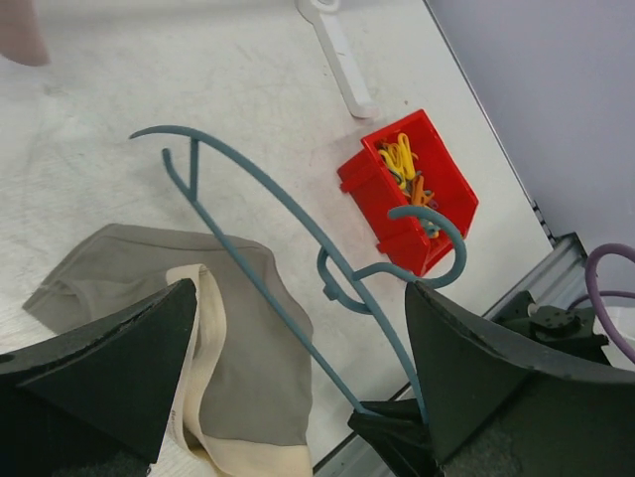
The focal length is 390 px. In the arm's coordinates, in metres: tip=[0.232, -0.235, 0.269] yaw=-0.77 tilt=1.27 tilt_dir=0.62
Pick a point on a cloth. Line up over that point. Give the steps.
Cloth: pixel (241, 409)
Spot straight below the gripper: (179, 338)
Error right in the image ≈ 0.062 m
Error up in the image ≈ -0.062 m
Image right, in the arm's axes = (cos(yaw), sin(yaw)) = (cos(-0.77), sin(-0.77)) = (0.718, -0.696)
Image up, in the arm's axes = (-sin(yaw), cos(yaw)) = (0.696, 0.718)
Move = error right · image right + error up · image up = 0.062 · (0.718, -0.696) + (-0.062) · (0.696, 0.718) = (0.001, -0.088) m
New position = tip + move = (0.232, -0.235) + (0.001, -0.088) = (0.233, -0.323) m
Distance to move = √(0.001² + (-0.088)²) = 0.088 m
Lined up to begin with (within 0.02 m)? 0.088 ≥ 0.02, so no
